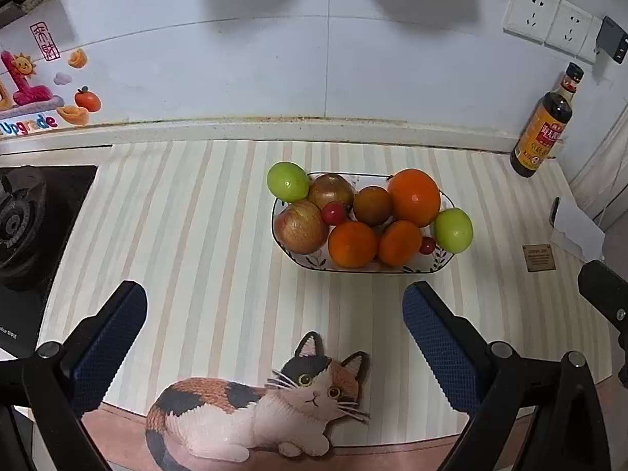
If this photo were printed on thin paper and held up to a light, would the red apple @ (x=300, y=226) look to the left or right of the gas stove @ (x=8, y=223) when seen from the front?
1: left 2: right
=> 2
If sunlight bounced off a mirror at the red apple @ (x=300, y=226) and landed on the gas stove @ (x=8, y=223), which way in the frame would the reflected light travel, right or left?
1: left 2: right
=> 1
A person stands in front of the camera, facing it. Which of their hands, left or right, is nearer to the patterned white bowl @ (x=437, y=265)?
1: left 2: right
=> 1
